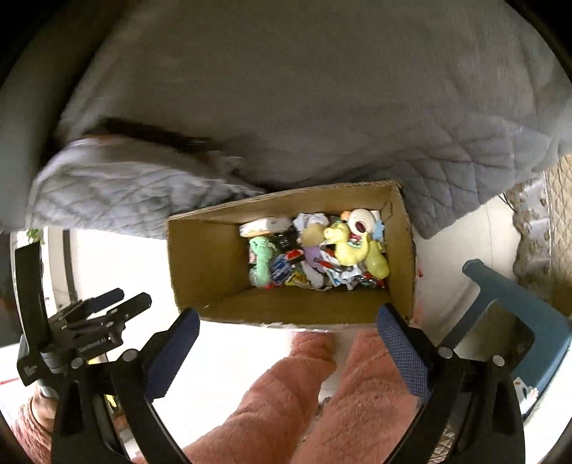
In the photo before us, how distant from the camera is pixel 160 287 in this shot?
0.884m

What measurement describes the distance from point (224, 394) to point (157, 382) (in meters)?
0.966

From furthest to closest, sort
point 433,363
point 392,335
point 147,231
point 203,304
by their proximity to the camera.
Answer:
point 203,304, point 147,231, point 392,335, point 433,363

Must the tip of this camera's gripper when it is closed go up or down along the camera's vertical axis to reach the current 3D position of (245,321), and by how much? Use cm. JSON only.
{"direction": "down", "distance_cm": 7.9}

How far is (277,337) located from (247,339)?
12.0 cm

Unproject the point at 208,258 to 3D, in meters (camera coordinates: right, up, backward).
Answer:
(-0.173, -0.025, -0.452)

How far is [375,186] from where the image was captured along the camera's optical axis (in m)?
0.247

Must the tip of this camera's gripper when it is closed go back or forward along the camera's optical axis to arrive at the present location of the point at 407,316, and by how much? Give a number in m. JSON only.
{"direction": "forward", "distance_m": 0.112}

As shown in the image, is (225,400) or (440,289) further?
(225,400)

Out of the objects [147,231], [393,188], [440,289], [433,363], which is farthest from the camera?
[440,289]

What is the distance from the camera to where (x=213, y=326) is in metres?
0.787

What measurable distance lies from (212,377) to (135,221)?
79.6cm

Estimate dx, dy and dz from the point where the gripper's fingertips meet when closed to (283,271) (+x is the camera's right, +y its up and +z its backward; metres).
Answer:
(-0.014, -0.023, -0.419)

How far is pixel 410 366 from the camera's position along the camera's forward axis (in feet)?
0.229

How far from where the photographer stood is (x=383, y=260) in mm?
447

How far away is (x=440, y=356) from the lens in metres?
0.062

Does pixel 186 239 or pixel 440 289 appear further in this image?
pixel 440 289

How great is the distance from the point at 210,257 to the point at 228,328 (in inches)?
16.73

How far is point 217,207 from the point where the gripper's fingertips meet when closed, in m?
0.239

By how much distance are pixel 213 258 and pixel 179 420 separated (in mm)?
1059

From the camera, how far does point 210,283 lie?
1.493 feet

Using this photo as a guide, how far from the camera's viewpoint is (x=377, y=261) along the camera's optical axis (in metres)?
0.449

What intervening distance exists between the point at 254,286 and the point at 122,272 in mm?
951

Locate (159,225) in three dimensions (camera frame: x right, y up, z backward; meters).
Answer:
(-0.234, 0.041, -0.351)

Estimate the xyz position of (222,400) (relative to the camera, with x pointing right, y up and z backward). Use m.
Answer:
(-0.298, -0.694, -0.785)

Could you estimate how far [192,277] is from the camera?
0.409 metres

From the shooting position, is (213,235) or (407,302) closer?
(407,302)
